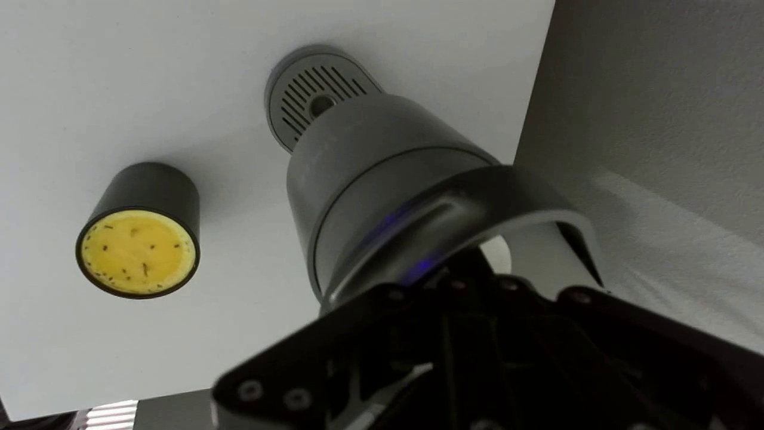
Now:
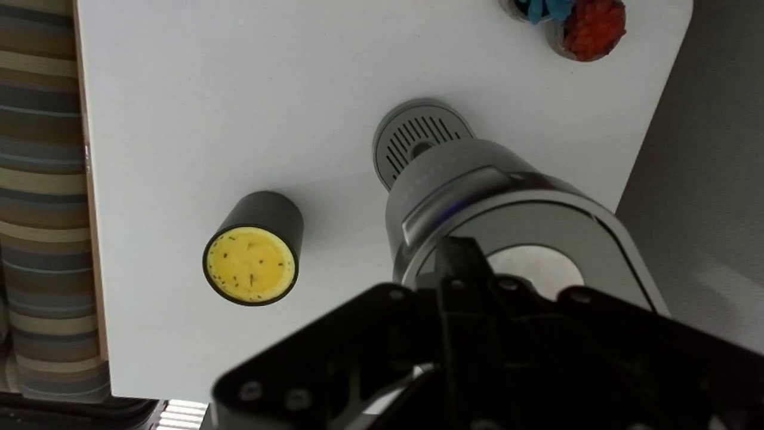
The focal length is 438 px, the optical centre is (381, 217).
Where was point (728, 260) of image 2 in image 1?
[620, 168]
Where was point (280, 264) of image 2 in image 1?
[176, 245]
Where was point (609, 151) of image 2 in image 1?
[510, 75]
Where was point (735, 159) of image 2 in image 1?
[621, 70]
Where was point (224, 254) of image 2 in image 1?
[103, 247]
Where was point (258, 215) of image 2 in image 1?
[137, 194]
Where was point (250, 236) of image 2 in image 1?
[132, 221]
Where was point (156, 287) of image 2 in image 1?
[30, 294]
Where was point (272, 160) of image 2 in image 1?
[143, 126]
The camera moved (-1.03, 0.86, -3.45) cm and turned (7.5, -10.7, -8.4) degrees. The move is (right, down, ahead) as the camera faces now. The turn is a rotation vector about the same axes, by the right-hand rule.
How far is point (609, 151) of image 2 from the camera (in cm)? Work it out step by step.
In image 1: (510, 75)
Lens distortion: small
Without the rotation = (510, 75) rotated by (-7.5, 10.7, 8.4) degrees = (616, 155)
Parallax in x = 616 - 609 = 7 px, too small to triangulate
Depth ~ 52.4 cm
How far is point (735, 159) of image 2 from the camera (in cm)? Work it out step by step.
In image 1: (621, 70)
Lens distortion: small
Without the rotation = (621, 70) rotated by (-7.5, 10.7, 8.4) degrees = (748, 162)
Parallax in x = 748 - 735 = 13 px
Pixels from centre = 748 - 381 = 367 px
Depth = (focal length * move right - pixels from centre * move ahead) / parallax = (438 * (-1.03) - 367 * (-3.45)) / 13 = (-451.14 - (-1266.15)) / 13 = 815.01 / 13 = 62.7 cm
